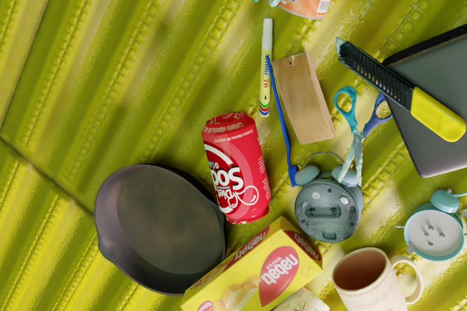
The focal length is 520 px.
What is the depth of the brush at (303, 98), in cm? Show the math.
Edges: (287, 56), (316, 142)
Physical size across the line of sight ≈ 11.8 cm
Size in the image = √((316 − 287)² + (142 − 56)²) = 91 px
Depth = focal length × physical size / size in the image = 520 × 11.8 / 91 = 67.4 cm
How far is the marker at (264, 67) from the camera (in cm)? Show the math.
Edges: (268, 17), (263, 117)
Physical size across the line of sight ≈ 13.2 cm
Size in the image = √((268 − 263)² + (117 − 17)²) = 100 px
Depth = focal length × physical size / size in the image = 520 × 13.2 / 100 = 68.6 cm
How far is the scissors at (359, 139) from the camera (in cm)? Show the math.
Edges: (355, 90), (357, 185)
Physical size across the line of sight ≈ 12.0 cm
Size in the image = √((357 − 355)² + (185 − 90)²) = 95 px
Depth = focal length × physical size / size in the image = 520 × 12.0 / 95 = 65.7 cm
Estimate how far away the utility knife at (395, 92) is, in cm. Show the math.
Edges: (335, 46), (462, 135)
Physical size across the line of sight ≈ 16.8 cm
Size in the image = √((462 − 335)² + (135 − 46)²) = 155 px
Depth = focal length × physical size / size in the image = 520 × 16.8 / 155 = 56.4 cm
